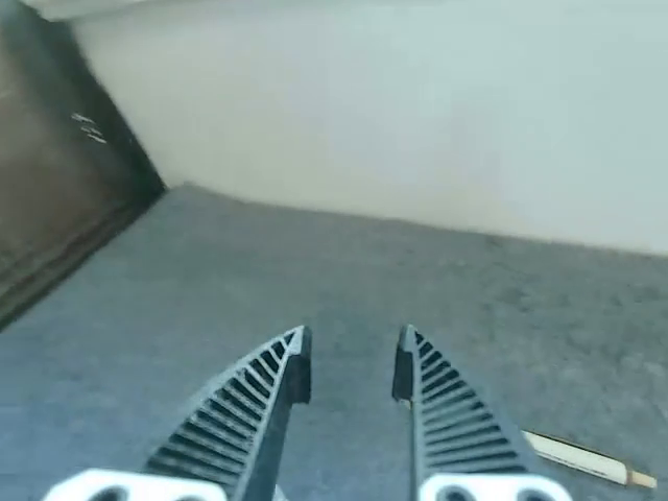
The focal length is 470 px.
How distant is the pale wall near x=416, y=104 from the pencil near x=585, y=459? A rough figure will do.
Roughly 28 centimeters.
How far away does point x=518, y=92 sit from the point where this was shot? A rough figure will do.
That's 34 centimeters.
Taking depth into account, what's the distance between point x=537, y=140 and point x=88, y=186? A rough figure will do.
About 54 centimeters.
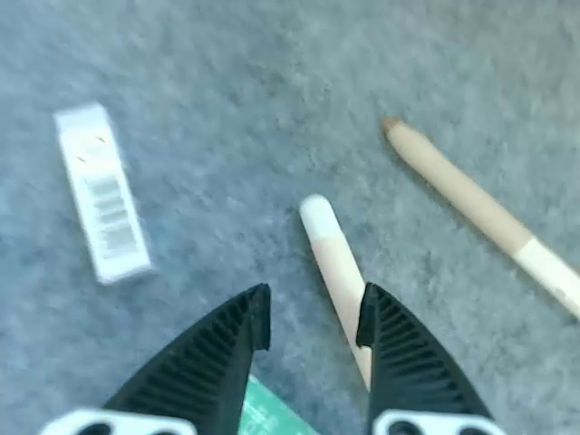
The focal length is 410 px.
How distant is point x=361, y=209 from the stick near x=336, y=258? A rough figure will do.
Roughly 2 centimeters.
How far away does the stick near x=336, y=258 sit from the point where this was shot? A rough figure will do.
That's 13 centimeters.
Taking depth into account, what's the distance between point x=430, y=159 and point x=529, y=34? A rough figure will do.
About 8 centimeters.
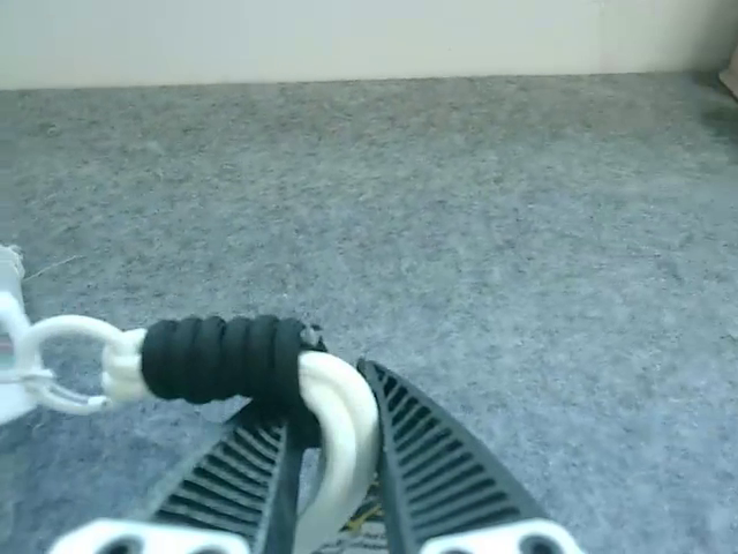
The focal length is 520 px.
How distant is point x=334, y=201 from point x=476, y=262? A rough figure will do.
Roughly 12 centimeters.
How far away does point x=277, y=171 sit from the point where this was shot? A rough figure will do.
That's 43 centimeters.
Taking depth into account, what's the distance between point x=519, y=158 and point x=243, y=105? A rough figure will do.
About 27 centimeters.
